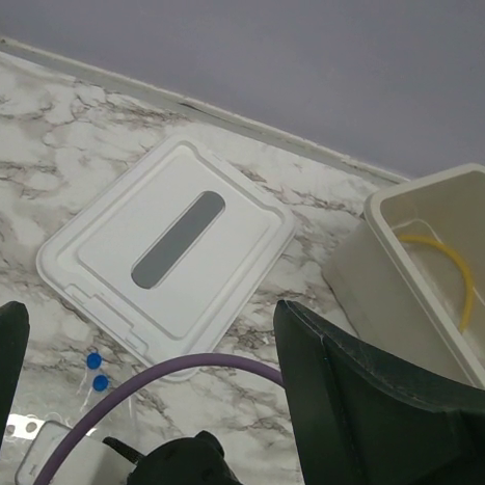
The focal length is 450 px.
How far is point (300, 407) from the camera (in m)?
0.122
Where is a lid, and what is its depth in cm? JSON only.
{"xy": [160, 259], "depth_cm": 52.0}
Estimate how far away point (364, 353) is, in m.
0.097
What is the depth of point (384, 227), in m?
0.453
